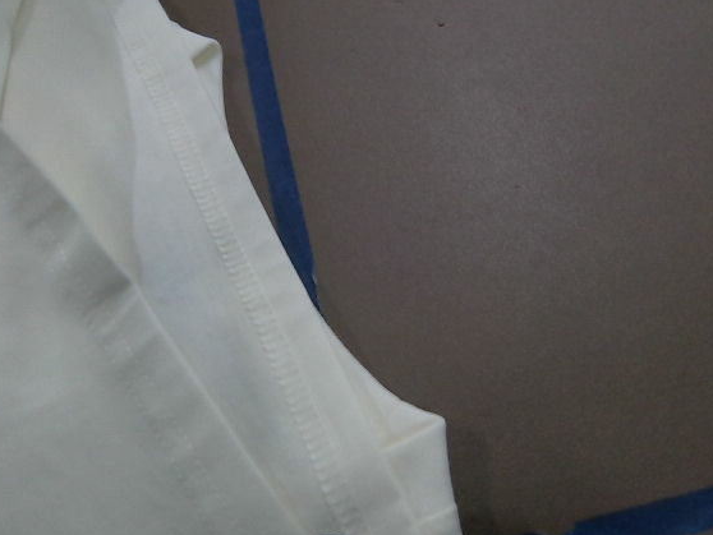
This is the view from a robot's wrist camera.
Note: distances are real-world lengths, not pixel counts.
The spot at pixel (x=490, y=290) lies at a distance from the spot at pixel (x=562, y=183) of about five centimetres.
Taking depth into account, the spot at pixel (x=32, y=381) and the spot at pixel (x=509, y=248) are sixteen centimetres apart.
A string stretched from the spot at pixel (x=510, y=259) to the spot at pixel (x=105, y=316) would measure thirteen centimetres.
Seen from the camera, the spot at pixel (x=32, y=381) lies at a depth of nineteen centimetres.
